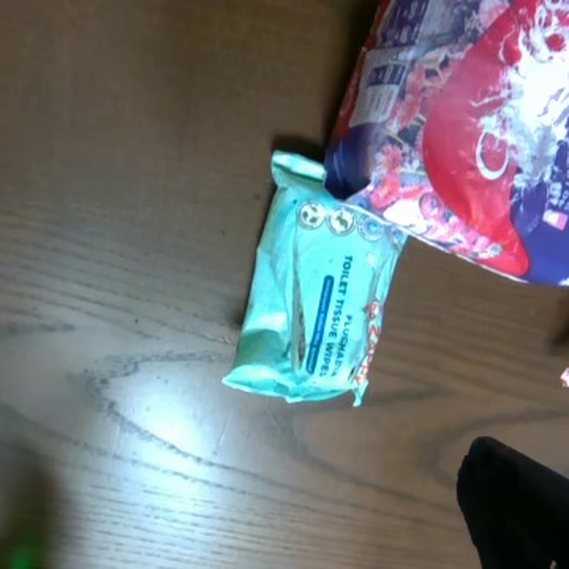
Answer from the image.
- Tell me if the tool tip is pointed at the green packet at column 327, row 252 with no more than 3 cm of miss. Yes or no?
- No
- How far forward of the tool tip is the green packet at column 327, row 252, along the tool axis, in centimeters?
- 16 cm
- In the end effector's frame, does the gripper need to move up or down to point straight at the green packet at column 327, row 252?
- Down
